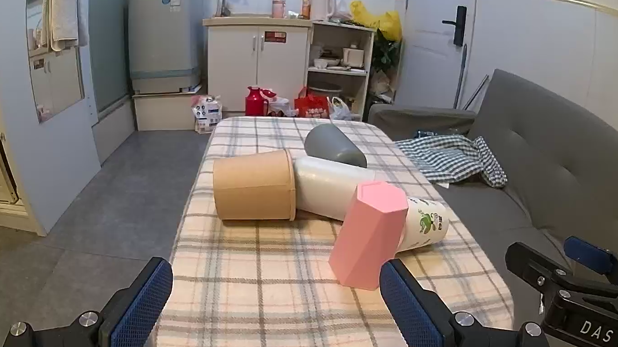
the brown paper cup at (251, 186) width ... 87 mm
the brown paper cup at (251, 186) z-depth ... 294 mm
